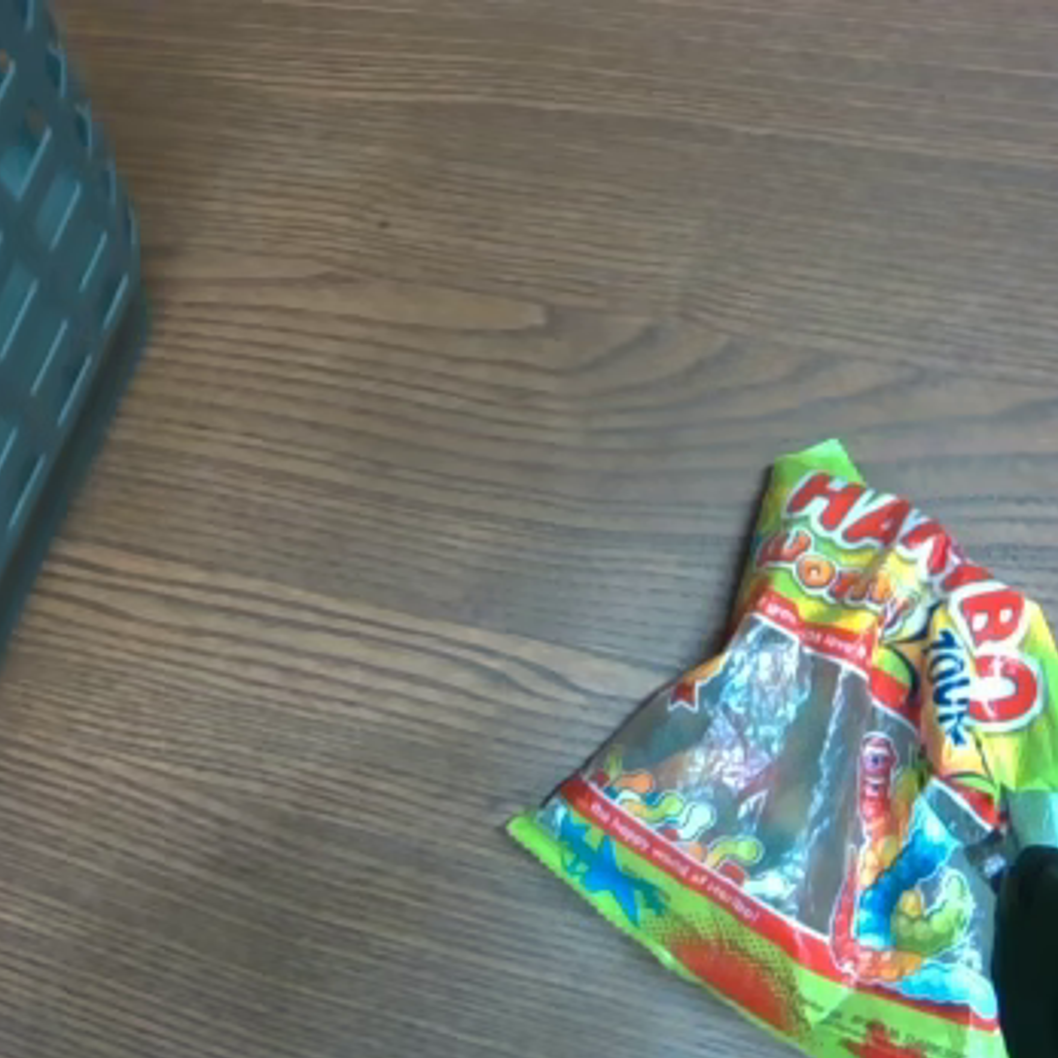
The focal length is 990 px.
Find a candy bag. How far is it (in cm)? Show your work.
Pixel: (772, 827)
Edges: (730, 1000), (1023, 602)
Apparent size = sqrt((1023 - 730)^2 + (1000 - 602)^2) = 494 px
Real size: about 13.4 cm
Depth = focal length * real size / apparent size = 990 * 13.4 / 494 = 26.9 cm
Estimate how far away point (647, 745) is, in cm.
28.4
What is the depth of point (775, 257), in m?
0.360
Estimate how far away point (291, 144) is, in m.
0.396
